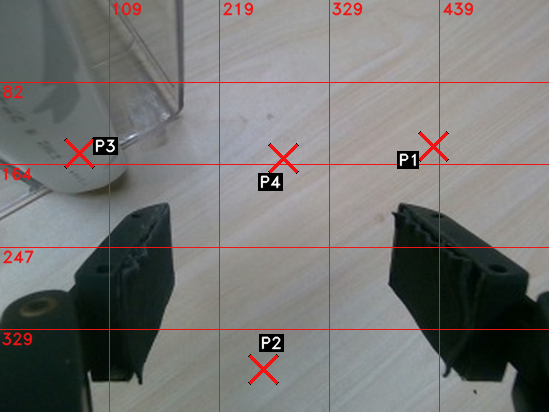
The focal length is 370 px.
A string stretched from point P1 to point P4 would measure 3.7in.
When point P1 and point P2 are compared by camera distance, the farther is point P1.
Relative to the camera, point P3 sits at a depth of 5.3in.
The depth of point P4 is 8.2in.
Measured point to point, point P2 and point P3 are 5.3in apart.
